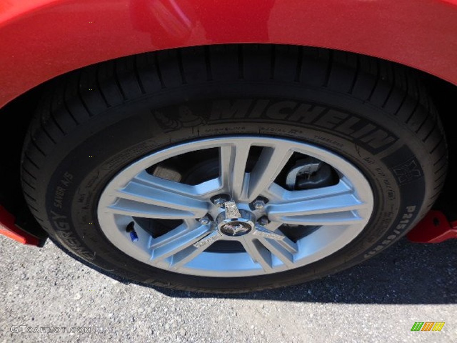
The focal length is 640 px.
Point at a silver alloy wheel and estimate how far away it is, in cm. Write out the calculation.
Location: (243, 191)
Edges: (97, 214), (371, 205)
Size in the image = sqrt((371 - 97)**2 + (214 - 205)**2) = 274 px
True size ~ 48.3 cm
Distance from the camera = focal length * true size / size in the image = 640 * 48.3 / 274 = 112.8 cm
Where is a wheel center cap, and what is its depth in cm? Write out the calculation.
Location: (234, 221)
Edges: (216, 218), (254, 224)
Size in the image = sqrt((254 - 216)**2 + (224 - 218)**2) = 38 px
True size ~ 6.9 cm
Distance from the camera = focal length * true size / size in the image = 640 * 6.9 / 38 = 116.2 cm
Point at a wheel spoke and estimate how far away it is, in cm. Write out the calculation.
Location: (158, 199)
Edges: (114, 194), (207, 205)
Size in the image = sqrt((207 - 114)**2 + (205 - 194)**2) = 94 px
True size ~ 16.0 cm
Distance from the camera = focal length * true size / size in the image = 640 * 16.0 / 94 = 108.9 cm
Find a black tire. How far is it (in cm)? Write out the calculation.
Location: (233, 106)
Edges: (25, 150), (441, 131)
Size in the image = sqrt((441 - 25)**2 + (150 - 131)**2) = 416 px
True size ~ 61.8 cm
Distance from the camera = focal length * true size / size in the image = 640 * 61.8 / 416 = 95.1 cm
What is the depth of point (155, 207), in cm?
111.5
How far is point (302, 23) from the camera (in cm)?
81.7
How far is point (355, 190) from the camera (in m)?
1.070
